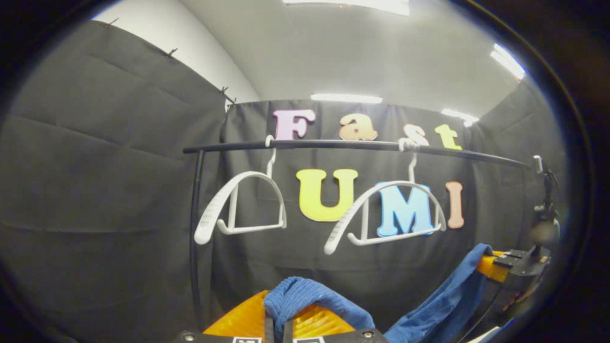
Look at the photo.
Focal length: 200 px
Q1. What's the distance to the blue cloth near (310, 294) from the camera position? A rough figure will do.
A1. 4 inches

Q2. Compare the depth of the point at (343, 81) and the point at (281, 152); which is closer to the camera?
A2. the point at (281, 152)

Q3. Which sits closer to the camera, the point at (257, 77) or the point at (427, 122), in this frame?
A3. the point at (427, 122)

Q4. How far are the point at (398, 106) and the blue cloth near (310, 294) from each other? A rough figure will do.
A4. 56 inches

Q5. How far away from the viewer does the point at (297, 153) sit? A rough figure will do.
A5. 44 inches

